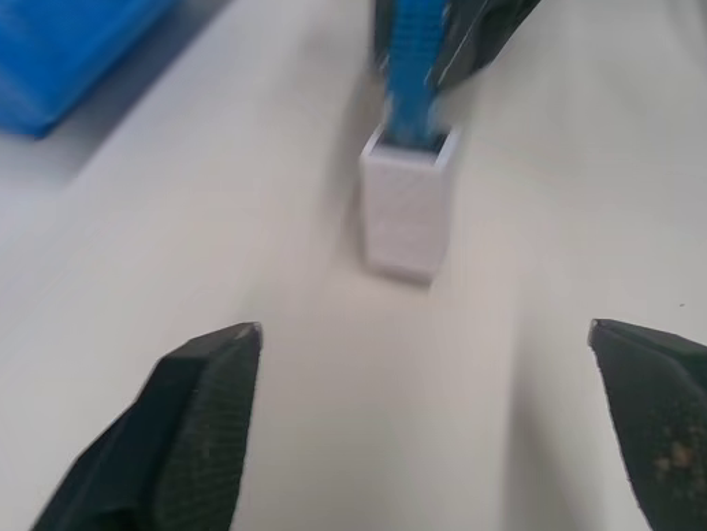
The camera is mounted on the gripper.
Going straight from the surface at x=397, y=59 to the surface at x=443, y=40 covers 1.3 centimetres.
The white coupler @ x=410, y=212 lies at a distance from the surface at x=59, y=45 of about 12.8 centimetres.
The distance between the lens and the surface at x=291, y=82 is 21.4 centimetres.
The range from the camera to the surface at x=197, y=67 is 22.2 centimetres.
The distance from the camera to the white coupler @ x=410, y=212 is 13.8 centimetres.
